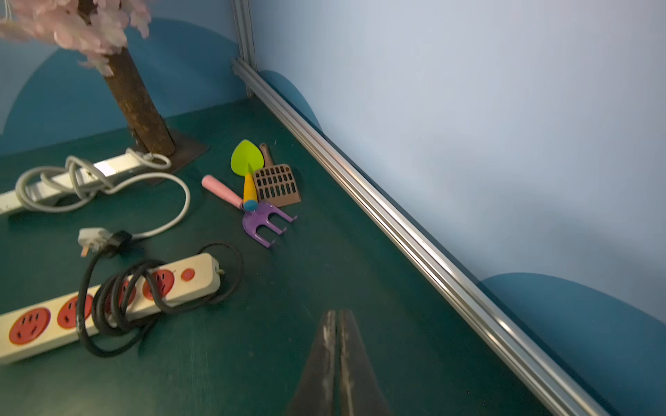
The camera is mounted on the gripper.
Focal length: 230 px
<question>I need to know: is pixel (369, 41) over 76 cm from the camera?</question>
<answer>nope</answer>
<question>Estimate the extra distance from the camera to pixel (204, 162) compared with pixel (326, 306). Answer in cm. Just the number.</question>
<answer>18.1</answer>
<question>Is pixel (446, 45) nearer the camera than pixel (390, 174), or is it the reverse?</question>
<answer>pixel (446, 45)</answer>
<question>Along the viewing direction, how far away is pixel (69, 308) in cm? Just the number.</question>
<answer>29.2</answer>
